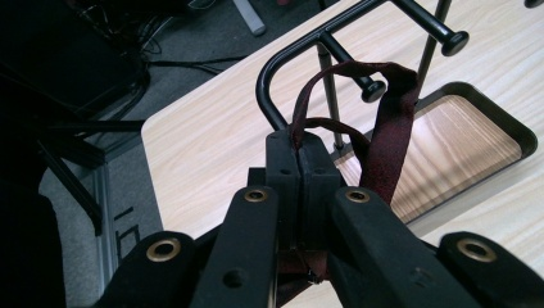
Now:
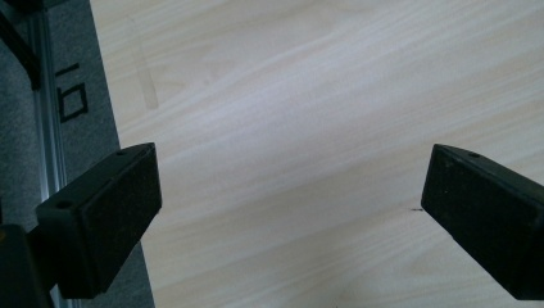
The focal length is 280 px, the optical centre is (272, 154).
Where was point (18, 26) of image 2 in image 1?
[86, 179]
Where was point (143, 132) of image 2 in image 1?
out of view
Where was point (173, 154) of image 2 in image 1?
out of view
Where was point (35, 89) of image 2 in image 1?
[97, 235]
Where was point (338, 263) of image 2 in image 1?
out of view
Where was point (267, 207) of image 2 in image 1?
out of view
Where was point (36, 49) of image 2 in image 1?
[99, 198]
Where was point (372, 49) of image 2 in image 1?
out of view
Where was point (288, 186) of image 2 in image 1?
out of view
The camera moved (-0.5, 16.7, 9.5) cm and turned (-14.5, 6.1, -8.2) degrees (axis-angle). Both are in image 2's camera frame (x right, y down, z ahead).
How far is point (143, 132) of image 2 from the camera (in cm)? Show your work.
Same point in image 1: out of view, so can't triangulate
Depth ≈ 20.1 cm
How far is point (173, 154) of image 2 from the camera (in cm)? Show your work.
Same point in image 1: out of view, so can't triangulate
Depth ≈ 19.4 cm
